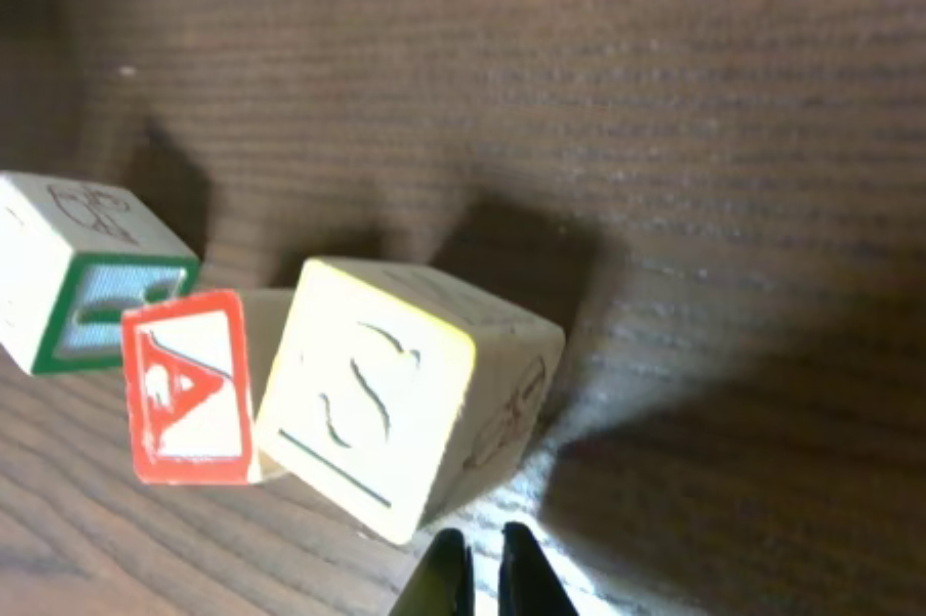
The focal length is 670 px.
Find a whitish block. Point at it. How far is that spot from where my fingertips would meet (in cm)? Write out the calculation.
Where the fingertips would meet: at (469, 583), depth ≈ 9.5 cm
Whitish block: at (201, 338), depth ≈ 9.8 cm
Ahead = object depth - fingertip depth = 9.8 - 9.5 = 0.3 cm
Right of the fingertips ≈ -4.0 cm
Down from the fingertips ≈ -3.5 cm
Distance = sqrt(ahead^2 + right^2 + down^2) = sqrt(0.3^2 + (-4.0)^2 + (-3.5)^2) = 5.3 cm
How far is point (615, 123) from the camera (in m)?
0.101
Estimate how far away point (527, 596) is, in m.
0.071
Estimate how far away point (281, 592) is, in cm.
13.8
